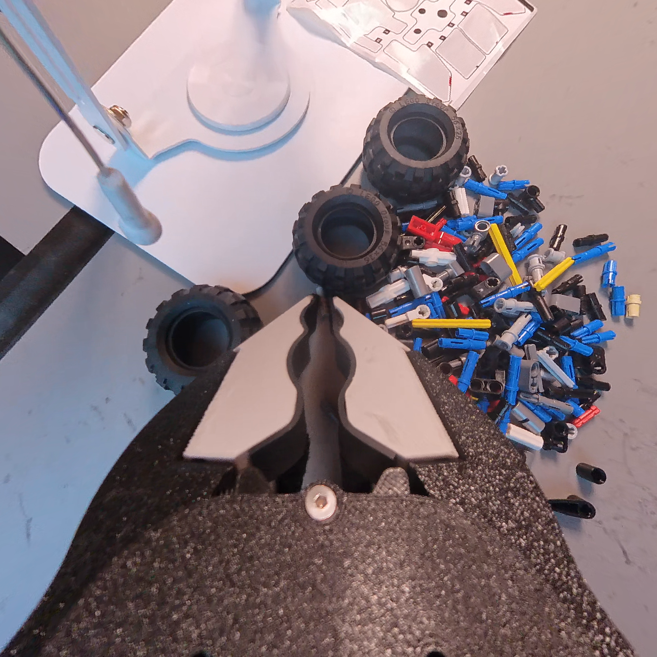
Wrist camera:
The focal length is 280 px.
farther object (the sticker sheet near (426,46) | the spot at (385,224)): sticker sheet near (426,46)
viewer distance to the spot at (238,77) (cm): 16.6
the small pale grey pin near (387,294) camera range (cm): 14.7
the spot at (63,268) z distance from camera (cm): 16.0
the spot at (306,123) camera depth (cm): 17.0
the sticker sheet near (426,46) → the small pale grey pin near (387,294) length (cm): 17.0
